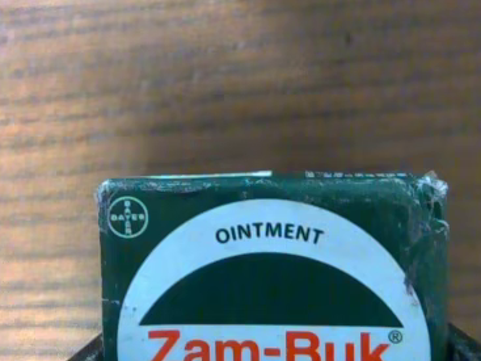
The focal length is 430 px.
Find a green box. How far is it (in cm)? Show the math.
Position in the image: (275, 271)
Edge pixels: (102, 306), (444, 306)
Size in the image = 444 - 102 = 342 px
Physical size ≈ 5.8 cm
Distance from the camera = focal length · physical size / size in the image = 430 · 5.8 / 342 = 7.3 cm
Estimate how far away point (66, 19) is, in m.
0.101
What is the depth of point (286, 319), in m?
0.071
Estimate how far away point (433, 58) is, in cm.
9.5
